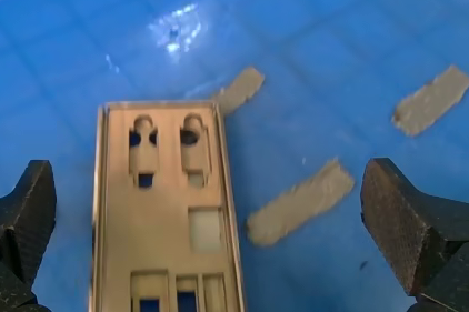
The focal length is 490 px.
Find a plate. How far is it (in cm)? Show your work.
Pixel: (168, 237)
Opposite edges: (94, 241), (237, 233)
Span in pixels = √((237 - 94)² + (241 - 233)²) = 143 px
Real span ≈ 4.5 cm
Distance = focal length × real span / span in pixels = 490 × 4.5 / 143 = 15.4 cm
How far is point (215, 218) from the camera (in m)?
0.157
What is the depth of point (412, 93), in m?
0.197
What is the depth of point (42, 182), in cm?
14.1
